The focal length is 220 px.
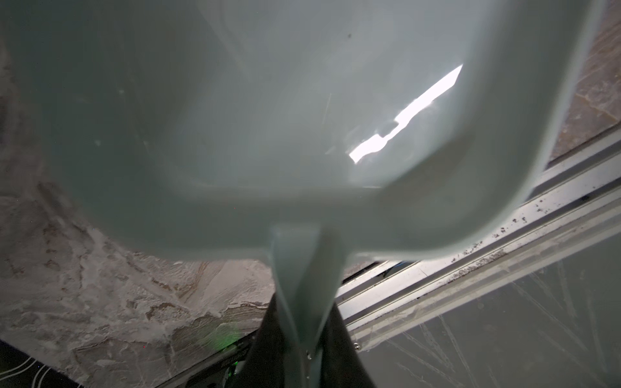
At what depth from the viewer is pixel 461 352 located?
24.5 cm

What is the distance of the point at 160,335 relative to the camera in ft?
0.866

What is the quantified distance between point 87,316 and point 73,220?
5.13 inches

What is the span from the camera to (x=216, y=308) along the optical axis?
9.56 inches

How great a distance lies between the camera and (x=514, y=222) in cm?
18.8

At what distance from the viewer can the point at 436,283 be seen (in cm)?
21.5

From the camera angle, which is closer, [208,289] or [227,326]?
[208,289]

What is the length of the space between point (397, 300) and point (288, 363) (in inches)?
7.71

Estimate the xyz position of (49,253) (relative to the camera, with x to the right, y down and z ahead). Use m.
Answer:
(-0.262, 0.068, 0.223)

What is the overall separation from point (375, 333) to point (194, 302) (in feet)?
0.666

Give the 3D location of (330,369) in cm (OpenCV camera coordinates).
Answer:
(0.7, 5.0, 6.2)

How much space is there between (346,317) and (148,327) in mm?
234

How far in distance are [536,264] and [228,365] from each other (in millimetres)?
348

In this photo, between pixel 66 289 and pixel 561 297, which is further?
pixel 66 289

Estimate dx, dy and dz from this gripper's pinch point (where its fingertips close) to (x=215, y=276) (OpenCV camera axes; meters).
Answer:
(-0.093, 0.039, 0.131)

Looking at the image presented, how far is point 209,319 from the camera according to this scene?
0.818 feet

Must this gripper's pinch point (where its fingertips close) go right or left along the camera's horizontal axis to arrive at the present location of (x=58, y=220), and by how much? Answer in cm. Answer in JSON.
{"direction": "left", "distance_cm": 23.4}

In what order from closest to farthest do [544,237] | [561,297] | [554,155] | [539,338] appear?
[554,155] → [544,237] → [561,297] → [539,338]

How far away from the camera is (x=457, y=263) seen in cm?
20.6

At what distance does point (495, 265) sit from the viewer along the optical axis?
0.201 metres

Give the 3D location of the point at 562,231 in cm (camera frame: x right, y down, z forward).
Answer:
(22.1, 3.9, 18.7)

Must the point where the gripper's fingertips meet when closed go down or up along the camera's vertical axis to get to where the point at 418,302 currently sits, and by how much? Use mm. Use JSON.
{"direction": "down", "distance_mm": 63}

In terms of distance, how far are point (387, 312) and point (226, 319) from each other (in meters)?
0.179

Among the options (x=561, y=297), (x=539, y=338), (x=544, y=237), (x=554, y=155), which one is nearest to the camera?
(x=554, y=155)

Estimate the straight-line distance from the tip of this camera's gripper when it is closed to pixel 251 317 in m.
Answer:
0.187

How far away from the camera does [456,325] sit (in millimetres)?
230
